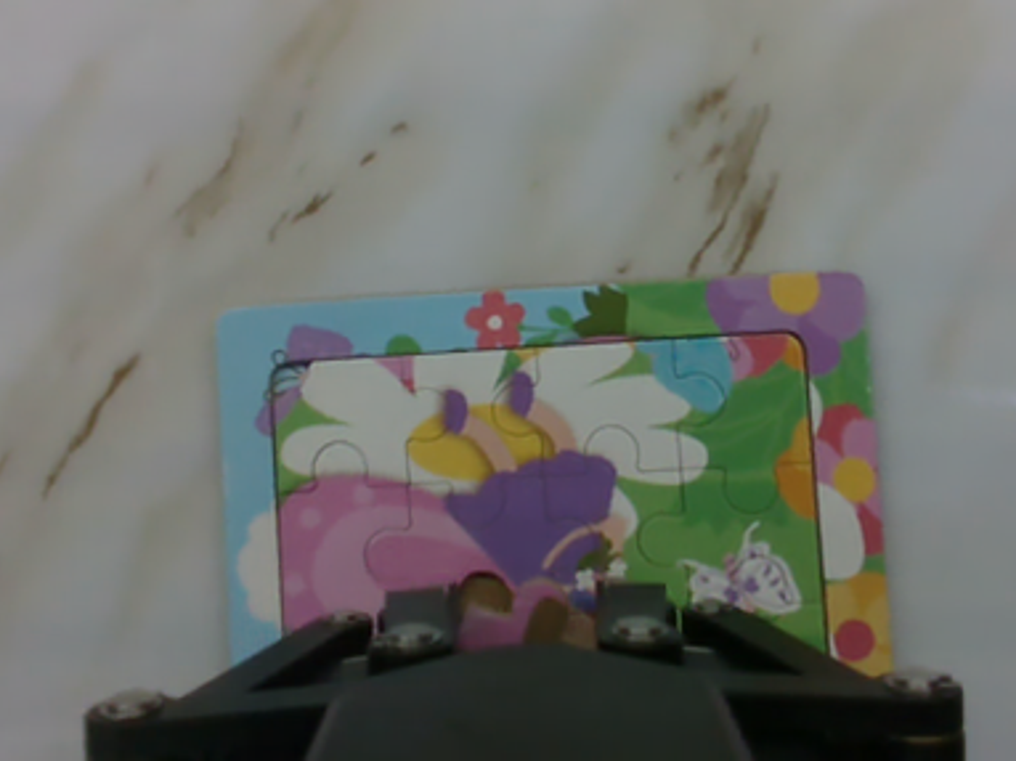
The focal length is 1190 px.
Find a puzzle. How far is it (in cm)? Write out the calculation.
Pixel: (624, 441)
Edge pixels: (229, 503), (876, 471)
Span in pixels = √((876 − 229)² + (503 − 471)²) = 648 px
True span ≈ 14.7 cm
Distance = focal length × true span ÷ span in pixels = 1190 × 14.7 ÷ 648 = 27.0 cm
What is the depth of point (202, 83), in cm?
28.1
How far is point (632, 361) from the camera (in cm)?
27.2
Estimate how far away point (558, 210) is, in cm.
27.8
